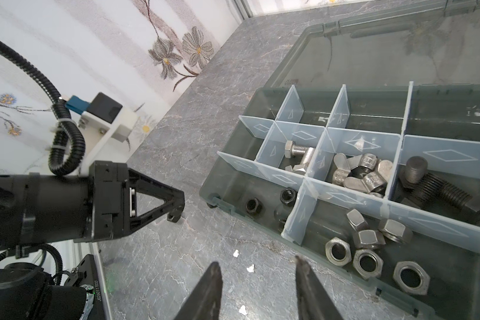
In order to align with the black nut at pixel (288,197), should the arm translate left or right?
right

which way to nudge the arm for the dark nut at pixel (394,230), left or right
right

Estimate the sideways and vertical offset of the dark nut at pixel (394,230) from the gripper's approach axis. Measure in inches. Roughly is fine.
5 right; 2 down

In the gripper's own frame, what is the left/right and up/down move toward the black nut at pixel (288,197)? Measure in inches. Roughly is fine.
2 right; 3 down

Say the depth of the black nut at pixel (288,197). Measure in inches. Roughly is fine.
11

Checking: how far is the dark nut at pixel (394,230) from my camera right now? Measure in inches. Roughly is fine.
7

